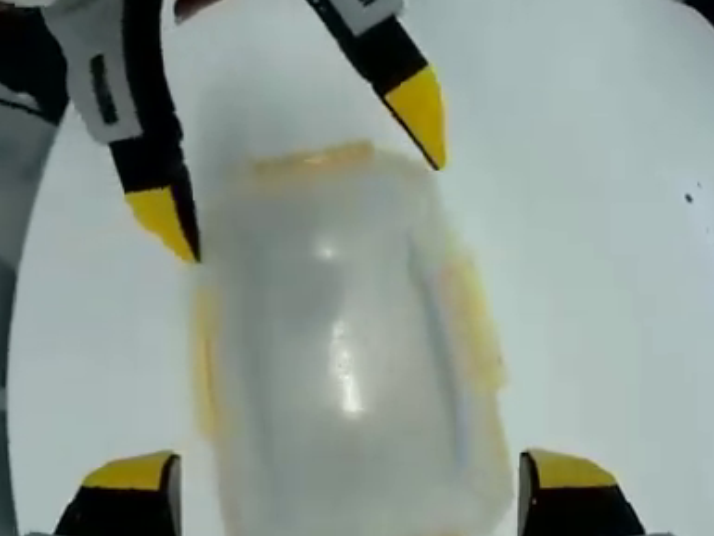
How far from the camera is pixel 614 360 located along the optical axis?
208 mm

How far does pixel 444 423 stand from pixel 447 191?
0.150 meters

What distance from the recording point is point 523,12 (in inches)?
14.82

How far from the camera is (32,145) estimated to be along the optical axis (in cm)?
29.2

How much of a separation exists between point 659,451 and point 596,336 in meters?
0.097

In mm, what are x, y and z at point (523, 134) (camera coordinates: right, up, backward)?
(134, 107, -283)

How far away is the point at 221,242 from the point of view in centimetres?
24.5

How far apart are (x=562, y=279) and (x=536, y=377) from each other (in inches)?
2.69

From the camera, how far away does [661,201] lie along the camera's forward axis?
0.260m

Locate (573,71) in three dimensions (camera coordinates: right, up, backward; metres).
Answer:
(0.226, 0.204, -0.326)

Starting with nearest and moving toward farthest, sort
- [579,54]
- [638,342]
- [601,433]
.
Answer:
[601,433], [638,342], [579,54]

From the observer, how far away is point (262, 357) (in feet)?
0.704

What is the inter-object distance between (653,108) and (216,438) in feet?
1.636

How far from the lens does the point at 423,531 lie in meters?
0.174

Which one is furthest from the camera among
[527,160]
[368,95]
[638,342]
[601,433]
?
[368,95]

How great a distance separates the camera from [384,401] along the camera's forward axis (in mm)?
204

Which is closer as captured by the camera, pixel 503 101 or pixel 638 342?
pixel 638 342

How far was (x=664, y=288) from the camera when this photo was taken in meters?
0.228

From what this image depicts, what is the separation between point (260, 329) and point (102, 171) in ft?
0.674

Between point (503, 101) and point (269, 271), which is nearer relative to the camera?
point (269, 271)

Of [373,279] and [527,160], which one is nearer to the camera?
[373,279]

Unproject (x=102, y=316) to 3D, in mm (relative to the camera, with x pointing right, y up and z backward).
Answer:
(-171, -32, -224)

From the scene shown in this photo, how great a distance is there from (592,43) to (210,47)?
0.441 metres
